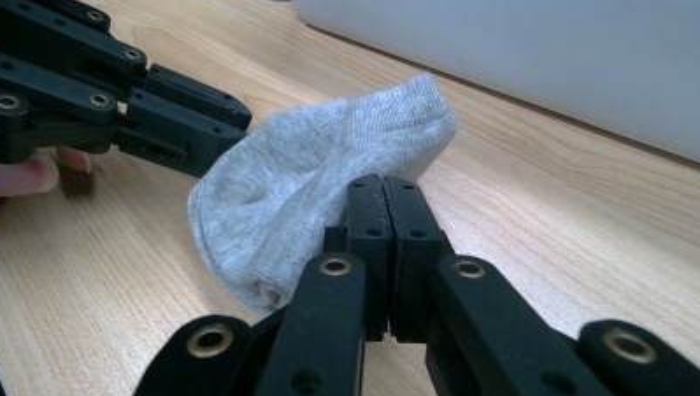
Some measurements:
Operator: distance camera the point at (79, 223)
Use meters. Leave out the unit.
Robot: 0.160
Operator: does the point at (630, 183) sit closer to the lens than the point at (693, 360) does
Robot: Nope.
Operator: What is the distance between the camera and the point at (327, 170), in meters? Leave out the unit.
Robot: 0.098
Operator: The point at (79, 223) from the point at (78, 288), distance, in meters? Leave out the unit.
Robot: 0.032
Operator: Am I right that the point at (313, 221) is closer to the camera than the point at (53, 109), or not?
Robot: Yep.
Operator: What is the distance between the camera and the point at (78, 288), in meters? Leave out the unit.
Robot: 0.142
